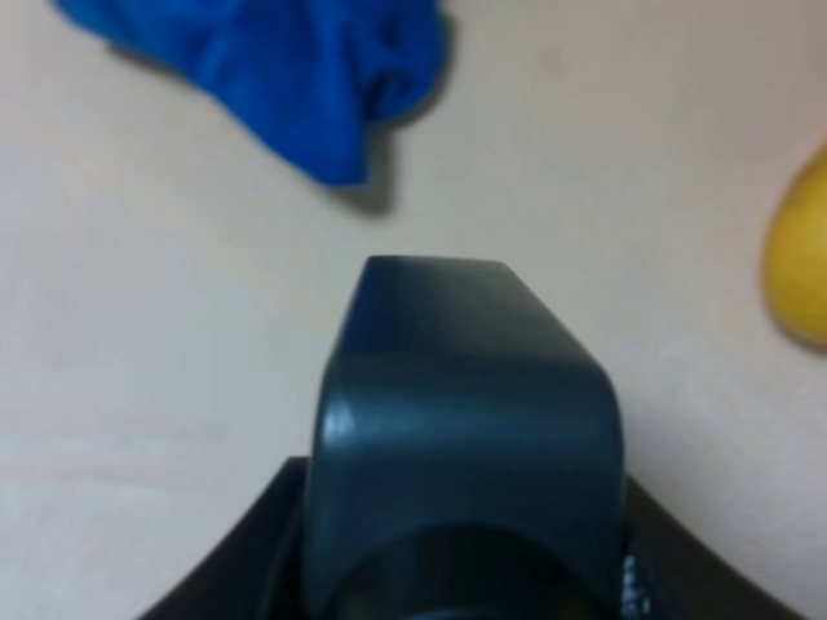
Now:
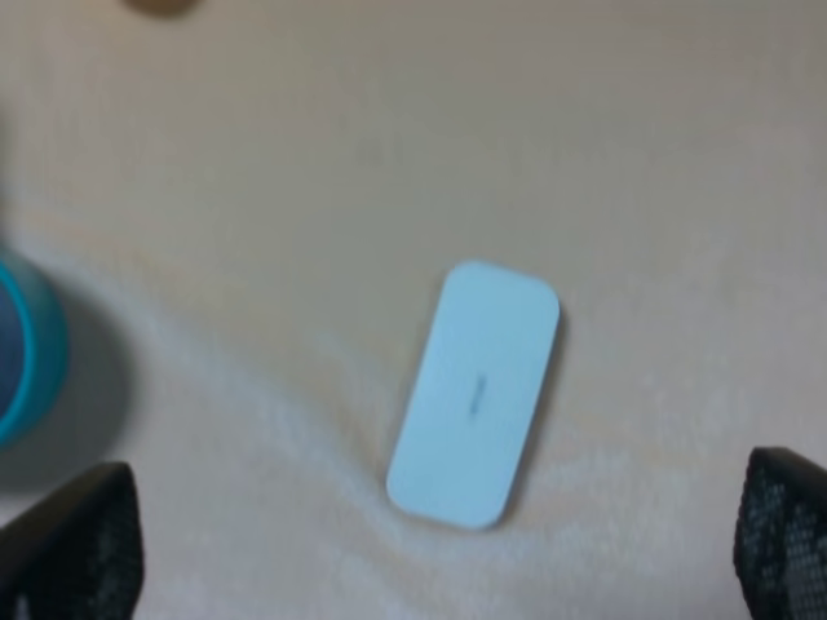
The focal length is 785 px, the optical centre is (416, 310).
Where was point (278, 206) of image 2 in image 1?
out of view
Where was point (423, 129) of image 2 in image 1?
out of view
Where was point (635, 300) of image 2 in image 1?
out of view
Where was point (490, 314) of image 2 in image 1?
out of view
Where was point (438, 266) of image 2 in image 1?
out of view
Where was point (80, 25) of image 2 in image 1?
[736, 341]
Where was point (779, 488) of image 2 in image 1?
on the gripper
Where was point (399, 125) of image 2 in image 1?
out of view
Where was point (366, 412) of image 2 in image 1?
out of view
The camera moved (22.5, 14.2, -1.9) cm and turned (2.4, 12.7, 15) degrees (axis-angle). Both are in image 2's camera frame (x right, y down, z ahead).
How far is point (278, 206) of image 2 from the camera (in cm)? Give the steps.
In image 1: out of view, so can't triangulate
Depth by eye ≈ 40.2 cm
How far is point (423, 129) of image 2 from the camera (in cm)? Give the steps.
In image 1: out of view, so can't triangulate
Depth by eye ≈ 41.2 cm
